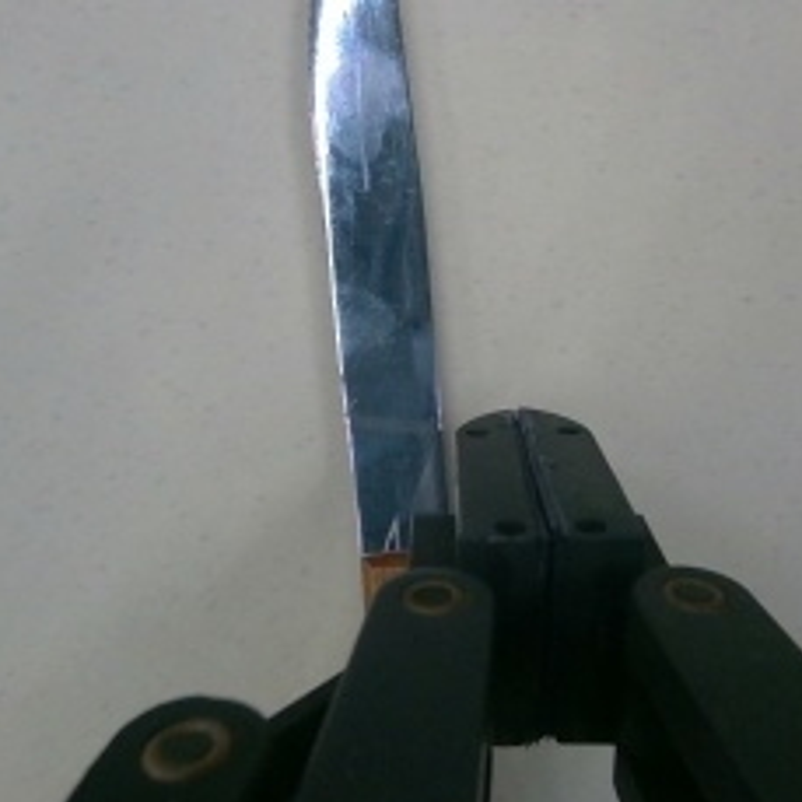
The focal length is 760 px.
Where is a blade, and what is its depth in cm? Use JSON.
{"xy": [383, 351], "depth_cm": 12.6}
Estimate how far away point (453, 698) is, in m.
0.053
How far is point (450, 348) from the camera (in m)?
0.129
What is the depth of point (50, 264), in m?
0.127
